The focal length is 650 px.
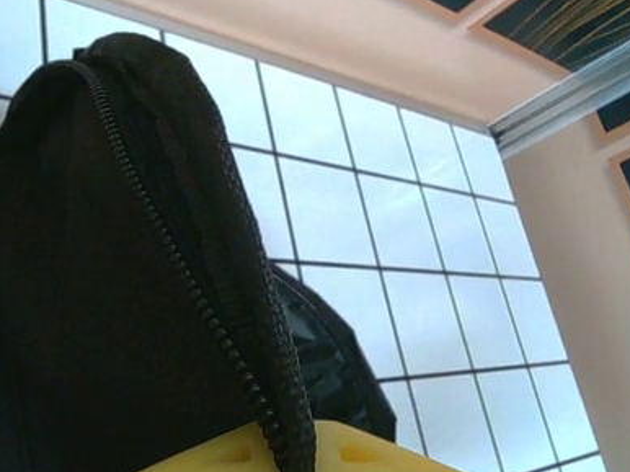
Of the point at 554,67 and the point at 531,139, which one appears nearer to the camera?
the point at 554,67

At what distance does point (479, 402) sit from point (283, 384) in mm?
580

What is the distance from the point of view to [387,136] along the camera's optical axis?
0.690 metres

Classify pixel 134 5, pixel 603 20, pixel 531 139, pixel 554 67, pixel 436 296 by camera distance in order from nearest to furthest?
pixel 134 5 < pixel 436 296 < pixel 603 20 < pixel 554 67 < pixel 531 139

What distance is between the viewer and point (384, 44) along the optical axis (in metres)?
0.673

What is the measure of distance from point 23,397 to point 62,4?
0.974ft

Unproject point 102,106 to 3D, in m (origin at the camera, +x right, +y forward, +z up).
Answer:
(-0.037, 0.111, 0.023)

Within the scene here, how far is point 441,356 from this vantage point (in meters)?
0.606

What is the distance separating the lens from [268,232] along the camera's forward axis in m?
0.518

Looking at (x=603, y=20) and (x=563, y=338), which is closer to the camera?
(x=603, y=20)

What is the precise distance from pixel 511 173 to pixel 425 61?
271mm

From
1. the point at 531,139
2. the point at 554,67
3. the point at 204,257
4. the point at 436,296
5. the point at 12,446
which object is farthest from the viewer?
the point at 531,139

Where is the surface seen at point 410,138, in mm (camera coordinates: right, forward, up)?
(105, 719, 109)

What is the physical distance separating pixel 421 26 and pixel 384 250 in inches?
9.34

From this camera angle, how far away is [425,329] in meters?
0.607

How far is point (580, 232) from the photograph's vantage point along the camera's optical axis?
2.766 feet

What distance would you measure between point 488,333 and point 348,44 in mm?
329

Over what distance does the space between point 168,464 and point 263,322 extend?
0.020m

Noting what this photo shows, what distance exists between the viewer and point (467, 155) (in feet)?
2.596

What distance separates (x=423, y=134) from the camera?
74.1 cm

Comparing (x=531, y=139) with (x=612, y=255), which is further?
(x=531, y=139)

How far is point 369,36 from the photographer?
25.79 inches

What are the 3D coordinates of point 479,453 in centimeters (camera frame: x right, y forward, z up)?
(14.7, 59.0, -19.5)
